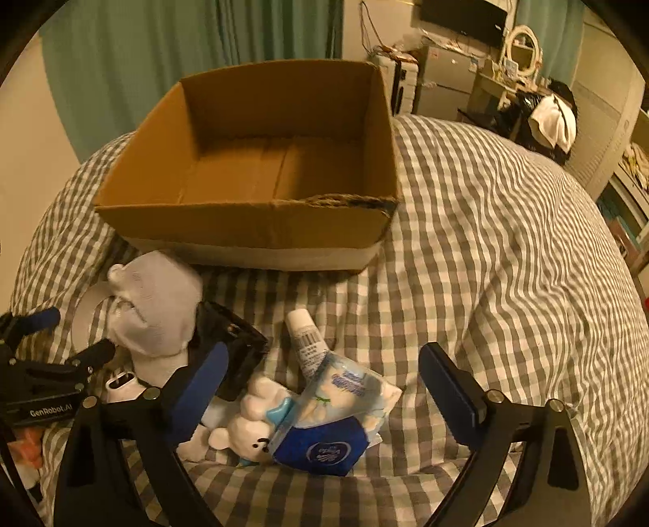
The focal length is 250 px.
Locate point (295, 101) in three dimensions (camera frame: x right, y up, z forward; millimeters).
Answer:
(-31, 190, 231)

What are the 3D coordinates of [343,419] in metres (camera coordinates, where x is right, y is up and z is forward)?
(0.011, -0.085, 0.126)

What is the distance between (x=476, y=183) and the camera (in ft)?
0.77

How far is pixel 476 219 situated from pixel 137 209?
297 millimetres

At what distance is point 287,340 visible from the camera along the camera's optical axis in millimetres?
192

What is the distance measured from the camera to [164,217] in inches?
5.62

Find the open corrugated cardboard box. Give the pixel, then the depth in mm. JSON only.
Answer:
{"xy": [247, 225], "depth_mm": 148}

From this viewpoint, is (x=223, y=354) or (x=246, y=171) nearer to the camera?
(x=223, y=354)

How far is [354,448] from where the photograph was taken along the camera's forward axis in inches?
4.78

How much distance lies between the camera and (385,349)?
17.5 centimetres

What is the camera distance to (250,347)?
0.532ft

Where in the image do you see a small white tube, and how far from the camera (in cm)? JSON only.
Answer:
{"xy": [306, 342], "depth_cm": 17.7}

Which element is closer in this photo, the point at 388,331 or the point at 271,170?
the point at 388,331

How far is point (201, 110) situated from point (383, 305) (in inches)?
12.04

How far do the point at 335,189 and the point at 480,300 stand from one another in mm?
176

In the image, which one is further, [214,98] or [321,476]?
[214,98]

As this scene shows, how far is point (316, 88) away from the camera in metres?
0.21

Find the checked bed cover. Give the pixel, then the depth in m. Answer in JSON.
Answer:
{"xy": [486, 227], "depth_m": 0.212}

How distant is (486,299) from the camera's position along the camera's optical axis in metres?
0.18

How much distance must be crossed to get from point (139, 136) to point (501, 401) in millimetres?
324

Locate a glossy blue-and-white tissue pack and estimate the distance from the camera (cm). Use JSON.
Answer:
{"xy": [340, 421], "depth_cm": 12.6}
